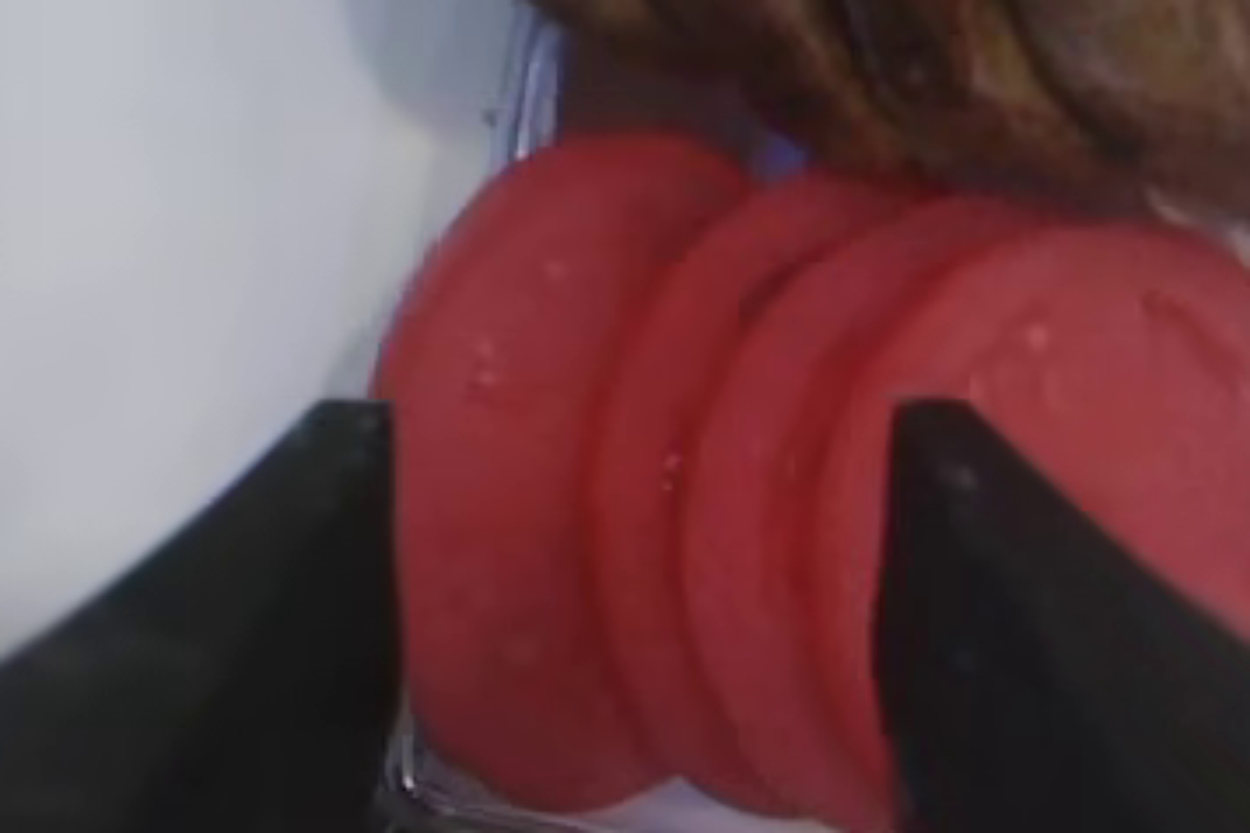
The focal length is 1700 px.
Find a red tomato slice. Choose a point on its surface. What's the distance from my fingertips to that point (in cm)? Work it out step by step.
Where the fingertips would meet: at (637, 527), depth ≈ 12.2 cm
Red tomato slice: at (519, 309), depth ≈ 19.8 cm
Ahead = object depth - fingertip depth = 19.8 - 12.2 = 7.6 cm
Right of the fingertips ≈ -1.4 cm
Down from the fingertips ≈ -1.0 cm
Total distance = √(ahead² + right² + down²) = √(7.6² + (-1.4)² + (-1.0)²) = 7.8 cm
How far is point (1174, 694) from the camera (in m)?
0.079
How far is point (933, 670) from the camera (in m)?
0.103
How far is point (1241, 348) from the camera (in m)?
0.225
